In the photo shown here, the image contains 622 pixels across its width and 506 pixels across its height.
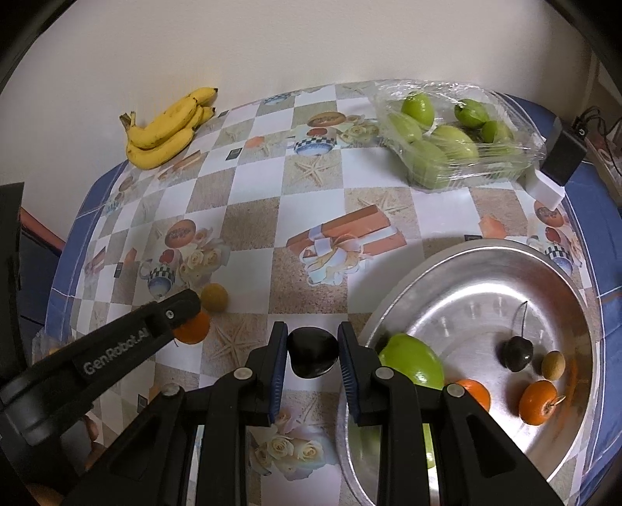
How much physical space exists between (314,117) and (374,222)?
0.639 feet

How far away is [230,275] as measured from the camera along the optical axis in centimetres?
21.7

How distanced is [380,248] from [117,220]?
43.8cm

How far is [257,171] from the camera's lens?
0.263 m

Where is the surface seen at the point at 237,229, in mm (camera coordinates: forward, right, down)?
(237, -75, -39)

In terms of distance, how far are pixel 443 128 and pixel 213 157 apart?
0.302 m

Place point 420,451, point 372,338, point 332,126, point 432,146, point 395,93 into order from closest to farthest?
point 420,451, point 372,338, point 432,146, point 395,93, point 332,126

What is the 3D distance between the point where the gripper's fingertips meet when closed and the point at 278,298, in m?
0.075

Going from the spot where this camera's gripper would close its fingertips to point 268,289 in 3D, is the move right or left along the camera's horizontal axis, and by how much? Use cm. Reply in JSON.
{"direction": "left", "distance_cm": 3.7}

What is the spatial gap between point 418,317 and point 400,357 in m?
0.042

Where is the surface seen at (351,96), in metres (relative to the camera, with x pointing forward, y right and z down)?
(0.287, 0.062, -0.256)

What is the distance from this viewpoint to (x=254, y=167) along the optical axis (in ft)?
0.875

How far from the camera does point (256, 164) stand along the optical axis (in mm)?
268

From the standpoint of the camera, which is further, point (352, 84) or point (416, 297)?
point (352, 84)

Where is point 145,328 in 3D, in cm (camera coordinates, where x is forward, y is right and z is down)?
(6.9, -6.0, 2.2)

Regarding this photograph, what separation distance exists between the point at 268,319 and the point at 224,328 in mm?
44

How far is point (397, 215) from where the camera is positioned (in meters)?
0.201

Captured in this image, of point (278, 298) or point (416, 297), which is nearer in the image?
point (416, 297)

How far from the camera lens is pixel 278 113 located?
12.18 inches

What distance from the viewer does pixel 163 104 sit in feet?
1.090

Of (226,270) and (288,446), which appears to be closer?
(288,446)

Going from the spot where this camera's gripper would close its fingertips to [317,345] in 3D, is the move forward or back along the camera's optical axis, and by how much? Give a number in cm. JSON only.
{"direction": "back", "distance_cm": 2.0}

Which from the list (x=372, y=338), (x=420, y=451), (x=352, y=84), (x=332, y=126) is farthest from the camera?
(x=352, y=84)

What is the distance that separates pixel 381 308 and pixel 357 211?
102mm

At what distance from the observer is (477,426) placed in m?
0.048

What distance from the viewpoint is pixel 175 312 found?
12.4 centimetres

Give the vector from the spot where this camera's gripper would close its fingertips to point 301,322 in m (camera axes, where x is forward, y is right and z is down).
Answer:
(0.056, -0.008, 0.007)
